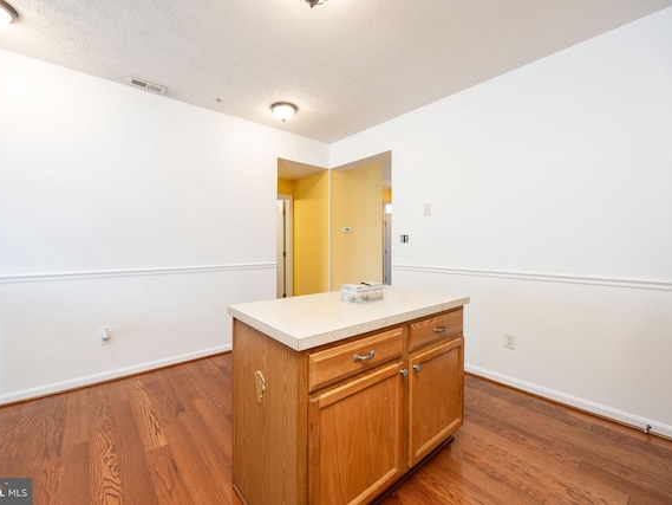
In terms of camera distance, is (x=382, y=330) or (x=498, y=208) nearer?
(x=382, y=330)

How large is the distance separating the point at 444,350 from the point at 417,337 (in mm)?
275

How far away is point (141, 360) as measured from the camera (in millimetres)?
2732

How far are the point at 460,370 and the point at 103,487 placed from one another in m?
1.96

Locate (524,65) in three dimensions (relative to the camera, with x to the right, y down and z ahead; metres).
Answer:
(1.55, -1.54, 2.46)

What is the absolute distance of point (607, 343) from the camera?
2101 millimetres

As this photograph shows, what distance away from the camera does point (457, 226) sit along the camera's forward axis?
2.89 metres

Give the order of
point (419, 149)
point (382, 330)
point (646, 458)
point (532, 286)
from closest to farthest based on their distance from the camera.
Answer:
point (382, 330)
point (646, 458)
point (532, 286)
point (419, 149)

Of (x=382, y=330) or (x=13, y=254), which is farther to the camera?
(x=13, y=254)

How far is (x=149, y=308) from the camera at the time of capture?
2788 mm

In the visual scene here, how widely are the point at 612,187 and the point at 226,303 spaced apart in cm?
354

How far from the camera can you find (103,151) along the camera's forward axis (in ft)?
8.30

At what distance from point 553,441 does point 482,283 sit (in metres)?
1.25

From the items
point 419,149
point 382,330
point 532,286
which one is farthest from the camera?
point 419,149

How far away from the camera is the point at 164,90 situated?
2.74 m

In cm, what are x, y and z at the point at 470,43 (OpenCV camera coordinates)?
(98, -153, 218)

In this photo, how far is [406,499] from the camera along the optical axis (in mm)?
1392

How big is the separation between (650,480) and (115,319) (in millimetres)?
3795

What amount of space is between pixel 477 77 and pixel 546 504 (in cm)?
299

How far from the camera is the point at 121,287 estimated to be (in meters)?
2.63

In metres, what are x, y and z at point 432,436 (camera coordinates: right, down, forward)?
(0.51, 0.97, 1.56)

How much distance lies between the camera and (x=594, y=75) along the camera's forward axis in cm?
215

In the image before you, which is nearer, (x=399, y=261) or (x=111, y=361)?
(x=111, y=361)
